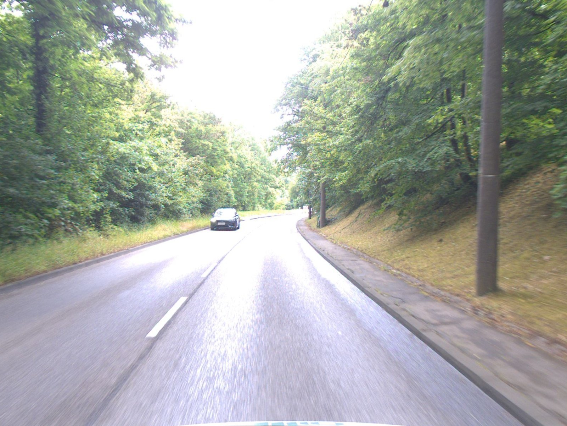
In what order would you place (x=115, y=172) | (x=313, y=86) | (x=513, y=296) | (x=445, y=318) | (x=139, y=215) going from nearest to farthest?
(x=445, y=318), (x=513, y=296), (x=115, y=172), (x=139, y=215), (x=313, y=86)

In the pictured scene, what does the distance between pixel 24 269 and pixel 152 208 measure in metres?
20.1

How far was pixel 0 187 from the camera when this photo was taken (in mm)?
12775

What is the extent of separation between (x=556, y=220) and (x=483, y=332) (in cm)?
580

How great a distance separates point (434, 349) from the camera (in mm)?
6412

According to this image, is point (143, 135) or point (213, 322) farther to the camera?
point (143, 135)

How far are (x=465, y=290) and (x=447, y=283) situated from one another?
83 centimetres

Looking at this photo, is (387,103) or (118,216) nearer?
(387,103)

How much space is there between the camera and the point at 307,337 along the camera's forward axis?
6.94 meters

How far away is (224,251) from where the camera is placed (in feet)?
65.2

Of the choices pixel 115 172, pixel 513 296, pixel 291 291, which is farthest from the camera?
pixel 115 172

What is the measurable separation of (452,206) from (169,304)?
1263cm

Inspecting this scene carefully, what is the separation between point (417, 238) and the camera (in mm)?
17292

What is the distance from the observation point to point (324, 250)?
2042 cm

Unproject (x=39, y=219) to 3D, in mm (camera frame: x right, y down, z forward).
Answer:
(-7157, 192, 16641)

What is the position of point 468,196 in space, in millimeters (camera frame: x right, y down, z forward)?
(6093, -529, 18998)

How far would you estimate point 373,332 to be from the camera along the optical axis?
291 inches

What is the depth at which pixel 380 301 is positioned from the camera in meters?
9.65

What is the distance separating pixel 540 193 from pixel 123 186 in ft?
58.9

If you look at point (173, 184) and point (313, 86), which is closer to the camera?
point (173, 184)

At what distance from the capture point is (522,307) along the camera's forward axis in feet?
25.2

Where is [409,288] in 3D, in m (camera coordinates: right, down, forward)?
(2.30, 1.32, 10.51)

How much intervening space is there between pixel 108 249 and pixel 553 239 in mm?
12756
